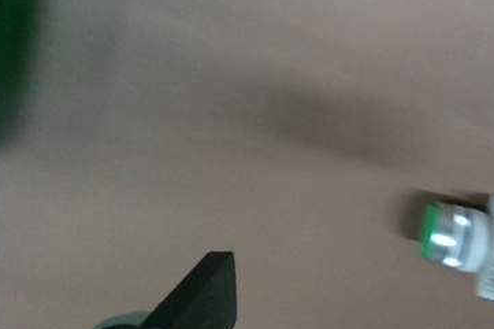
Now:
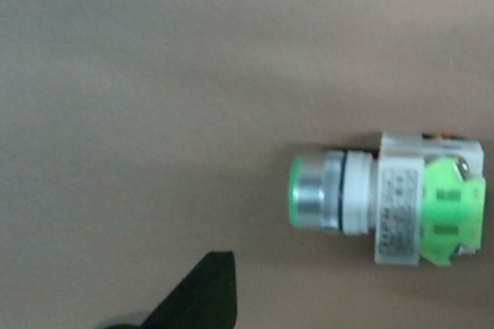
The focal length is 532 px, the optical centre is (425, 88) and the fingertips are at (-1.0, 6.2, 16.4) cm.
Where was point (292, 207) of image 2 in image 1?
[427, 246]
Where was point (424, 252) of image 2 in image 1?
out of view
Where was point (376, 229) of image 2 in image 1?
[484, 272]
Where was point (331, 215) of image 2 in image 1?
[454, 257]
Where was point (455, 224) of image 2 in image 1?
out of view
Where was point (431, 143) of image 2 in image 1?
out of view
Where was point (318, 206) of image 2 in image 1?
[447, 249]
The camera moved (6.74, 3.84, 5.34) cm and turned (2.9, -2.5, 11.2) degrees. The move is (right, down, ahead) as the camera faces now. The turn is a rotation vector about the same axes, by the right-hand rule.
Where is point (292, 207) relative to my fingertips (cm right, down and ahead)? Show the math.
Same point in image 1: (427, 246)
Lens distortion: small
Without the rotation = (427, 246) rotated by (-2.9, 2.5, -11.2) degrees = (484, 270)
Shift in x = 484 − 292 = 192 px
Pixels from centre = 484 − 425 = 59 px
Depth = (focal length × move right − pixels from centre × move ahead) ÷ shift = (532 × 6.74 − 59 × 5.34) ÷ 192 = (3585.68 − 315.06) ÷ 192 = 3270.62 ÷ 192 = 17.0 cm
Right of the camera = (x − centre x) × depth ÷ focal length = (292 − 425) × 17.0 ÷ 532 = -4.2 cm
Down from the camera = (y − centre y) × depth ÷ focal length = (207 − 88) × 17.0 ÷ 532 = 3.8 cm
From the fingertips = (right, down, depth) − fingertips = (-4.2, 3.8, 17.0) − (-1.0, 6.2, 16.4) = (-3.2, -2.4, 0.6) cm
Would the fingertips close on that exact spot? no
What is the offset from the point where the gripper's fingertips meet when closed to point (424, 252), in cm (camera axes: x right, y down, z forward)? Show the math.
Same point in image 1: out of view, so can't triangulate
Estimated depth ≈ 17.0 cm
Right of the camera = (x − centre x) × depth ÷ focal length = (424 − 425) × 17.0 ÷ 532 = 0.0 cm
Down from the camera = (y − centre y) × depth ÷ focal length = (252 − 88) × 17.0 ÷ 532 = 5.2 cm
From the fingertips = (right, down, depth) − fingertips = (0.0, 5.2, 17.0) − (-1.0, 6.2, 16.4) = (1.0, -1.0, 0.6) cm
Would the fingertips close on that exact spot? maybe
